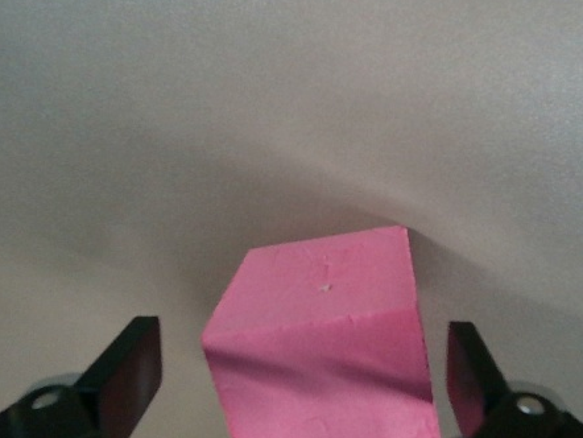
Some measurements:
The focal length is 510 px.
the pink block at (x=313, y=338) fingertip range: 34 millimetres.
